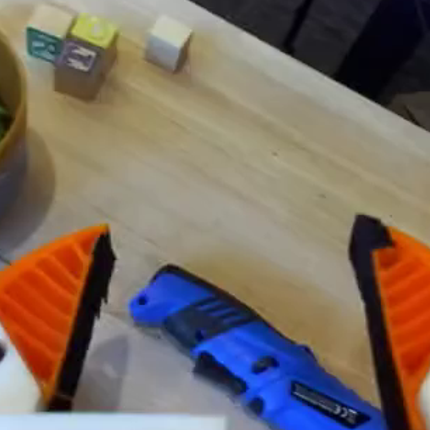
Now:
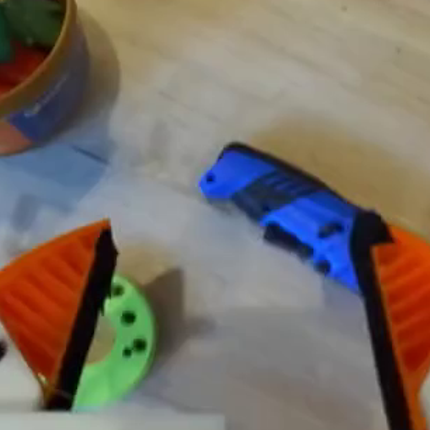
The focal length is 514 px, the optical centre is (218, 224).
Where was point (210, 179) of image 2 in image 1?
[142, 300]
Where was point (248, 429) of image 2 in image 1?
out of view
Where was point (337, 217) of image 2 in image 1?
[273, 351]
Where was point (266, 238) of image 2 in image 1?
[197, 371]
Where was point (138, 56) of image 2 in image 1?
[76, 172]
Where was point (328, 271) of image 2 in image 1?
[261, 411]
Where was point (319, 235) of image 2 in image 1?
[253, 370]
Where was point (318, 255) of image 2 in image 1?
[251, 392]
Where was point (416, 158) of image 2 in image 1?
[343, 296]
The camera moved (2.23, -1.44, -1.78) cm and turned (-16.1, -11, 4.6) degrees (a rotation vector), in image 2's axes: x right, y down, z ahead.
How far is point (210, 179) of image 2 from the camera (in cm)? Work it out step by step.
In image 1: (142, 300)
Lens distortion: small
With the camera's turn undone = (142, 300) rotated by (16.1, 11, -4.6) degrees = (242, 156)
Shift in x = 242 − 210 = 32 px
Pixels from centre = 242 − 218 = 24 px
Depth = (focal length × move right − pixels from centre × move ahead) / shift = (514 × 2.23 − 24 × (-1.78)) / 32 = (1146.22 − (-42.72)) / 32 = 1188.94 / 32 = 37.2 cm
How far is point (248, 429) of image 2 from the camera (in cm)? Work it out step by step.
In image 1: out of view, so can't triangulate
Estimated depth ≈ 34.9 cm
